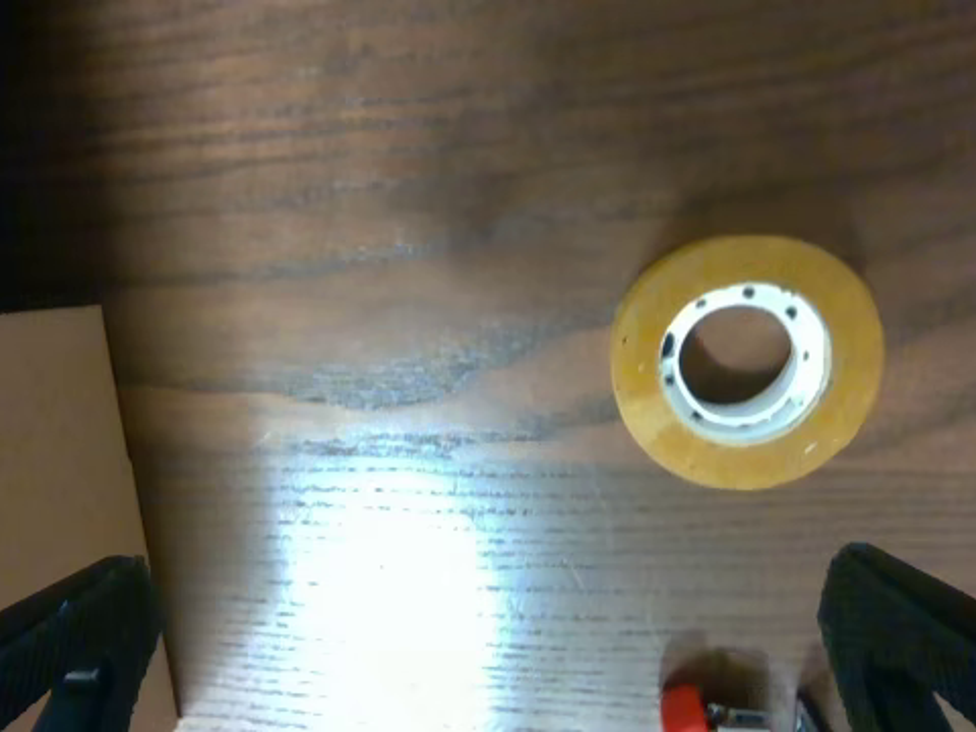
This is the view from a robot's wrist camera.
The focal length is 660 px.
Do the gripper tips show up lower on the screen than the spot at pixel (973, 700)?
No.

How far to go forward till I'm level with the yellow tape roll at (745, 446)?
That'd be 5.1 cm.

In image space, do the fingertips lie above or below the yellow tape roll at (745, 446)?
The fingertips appear below the yellow tape roll at (745, 446) in the photo.

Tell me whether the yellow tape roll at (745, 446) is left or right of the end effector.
For the yellow tape roll at (745, 446), it's right.

